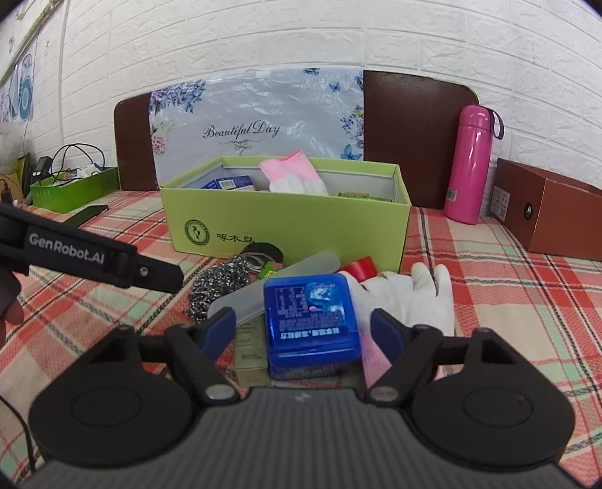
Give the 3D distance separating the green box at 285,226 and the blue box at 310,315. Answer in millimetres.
137 millimetres.
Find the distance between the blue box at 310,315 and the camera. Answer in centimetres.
15.9 centimetres.
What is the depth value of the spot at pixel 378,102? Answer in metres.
0.432 metres.
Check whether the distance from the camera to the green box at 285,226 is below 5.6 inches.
No.
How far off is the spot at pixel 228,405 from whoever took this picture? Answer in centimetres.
5.3 centimetres.
